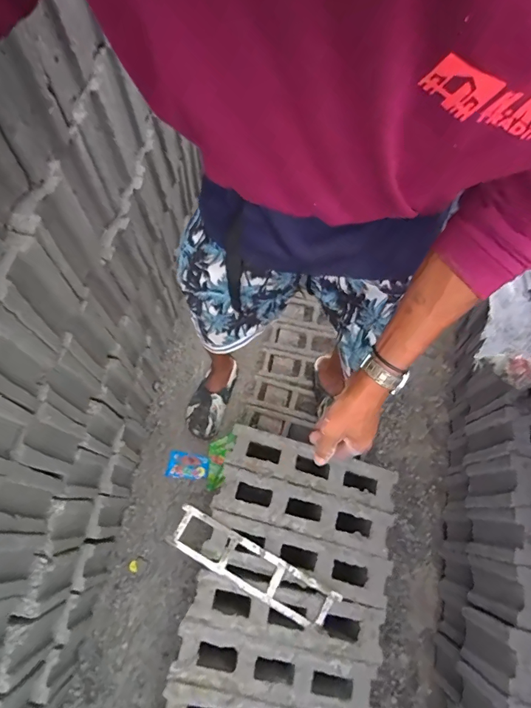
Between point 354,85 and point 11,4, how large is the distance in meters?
0.236

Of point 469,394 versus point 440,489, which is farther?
point 440,489

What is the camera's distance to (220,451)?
1.214 meters

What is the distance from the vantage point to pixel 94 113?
24.91 inches

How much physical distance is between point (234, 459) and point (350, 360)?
403 millimetres

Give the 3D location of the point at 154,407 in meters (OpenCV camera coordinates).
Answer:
(-0.346, 0.166, 1.250)

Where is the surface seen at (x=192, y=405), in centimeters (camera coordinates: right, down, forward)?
(-22.6, 15.8, 123.4)

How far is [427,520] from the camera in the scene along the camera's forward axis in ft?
3.804

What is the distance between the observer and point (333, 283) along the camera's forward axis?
0.638 m

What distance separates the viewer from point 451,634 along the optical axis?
1010mm

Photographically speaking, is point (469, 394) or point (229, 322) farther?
point (469, 394)

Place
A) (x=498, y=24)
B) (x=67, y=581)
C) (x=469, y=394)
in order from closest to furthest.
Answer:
(x=498, y=24), (x=67, y=581), (x=469, y=394)

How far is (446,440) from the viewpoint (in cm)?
119.3

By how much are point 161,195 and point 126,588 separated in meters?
1.030

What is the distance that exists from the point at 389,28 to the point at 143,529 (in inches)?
47.64

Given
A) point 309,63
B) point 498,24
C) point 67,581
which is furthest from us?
point 67,581

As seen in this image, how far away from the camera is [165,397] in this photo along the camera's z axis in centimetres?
126.9

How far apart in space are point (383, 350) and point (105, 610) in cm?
106.9

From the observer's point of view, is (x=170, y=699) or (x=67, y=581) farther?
(x=67, y=581)

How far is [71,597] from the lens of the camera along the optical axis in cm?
87.7

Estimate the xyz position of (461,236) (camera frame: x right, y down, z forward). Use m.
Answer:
(0.184, -0.110, 0.375)

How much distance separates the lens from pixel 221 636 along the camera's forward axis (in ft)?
2.693
